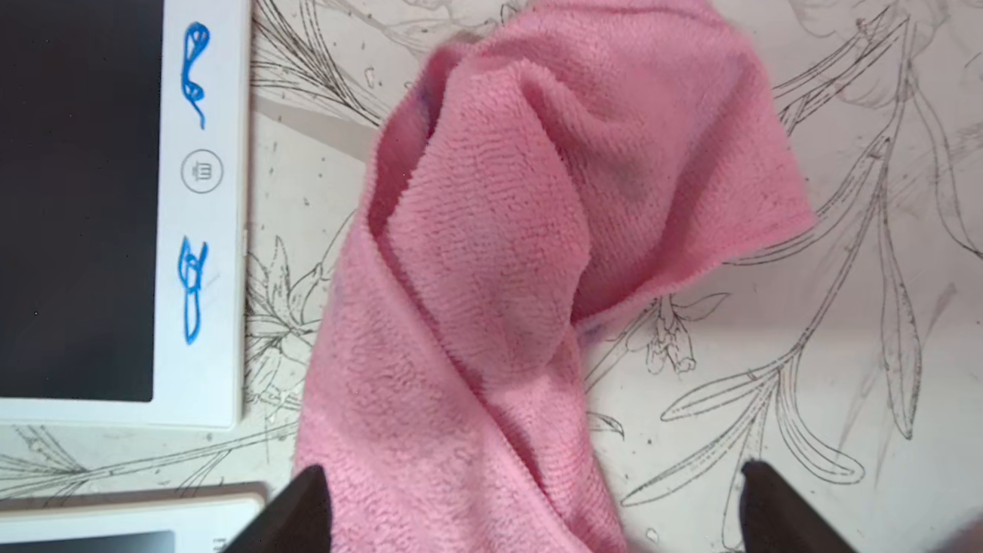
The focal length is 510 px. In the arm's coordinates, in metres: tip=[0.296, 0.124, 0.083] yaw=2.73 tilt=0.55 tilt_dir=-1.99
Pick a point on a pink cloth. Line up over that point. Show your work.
Pink cloth: at (585, 163)
Where the gripper would land: (537, 400)
Offset right in the picture: about 0.013 m
Offset up in the picture: about 0.067 m
Picture right, in the arm's axes = (cos(yaw), sin(yaw)) = (cos(2.73), sin(2.73)) = (-0.916, 0.400)
Picture up, in the arm's axes = (-sin(yaw), cos(yaw)) = (-0.400, -0.916)
Move = offset right * picture right + offset up * picture up = 0.013 * (-0.916, 0.400) + 0.067 * (-0.400, -0.916) = (-0.039, -0.056) m
Target = tip + move = (0.296, 0.124) + (-0.039, -0.056) = (0.257, 0.068) m
Distance to move = sqrt((-0.039)^2 + (-0.056)^2) = 0.068 m
Lined up to begin with (within 0.02 m)? 0.068 >= 0.02, so no
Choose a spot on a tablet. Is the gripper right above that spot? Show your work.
Tablet: at (37, 96)
Where the gripper would land: (537, 400)
Offset right in the picture: about -0.168 m
Offset up in the picture: about 0.089 m
Picture right, in the arm's axes = (cos(yaw), sin(yaw)) = (cos(2.73), sin(2.73)) = (-0.916, 0.400)
Picture up, in the arm's axes = (-sin(yaw), cos(yaw)) = (-0.400, -0.916)
Move = offset right * picture right + offset up * picture up = -0.168 * (-0.916, 0.400) + 0.089 * (-0.400, -0.916) = (0.118, -0.149) m
Target = tip + move = (0.296, 0.124) + (0.118, -0.149) = (0.414, -0.025) m
Distance to move = sqrt(0.118^2 + (-0.149)^2) = 0.190 m
Lined up (within 0.02 m)? 0.190 >= 0.02, so no
